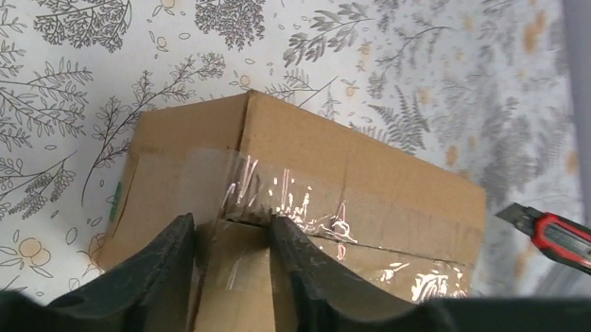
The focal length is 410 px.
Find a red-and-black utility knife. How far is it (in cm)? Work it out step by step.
Pixel: (569, 243)
Endpoints: (564, 264), (582, 226)
Size in the image = √((582 - 564)² + (264 - 226)²) = 42 px
Actual size ≈ 3.2 cm
Depth = focal length · actual size / size in the image = 410 · 3.2 / 42 = 31.2 cm
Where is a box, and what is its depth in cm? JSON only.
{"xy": [238, 158], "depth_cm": 14.2}
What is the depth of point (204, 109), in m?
0.173
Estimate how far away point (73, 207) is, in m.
0.226
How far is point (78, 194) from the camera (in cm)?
22.7
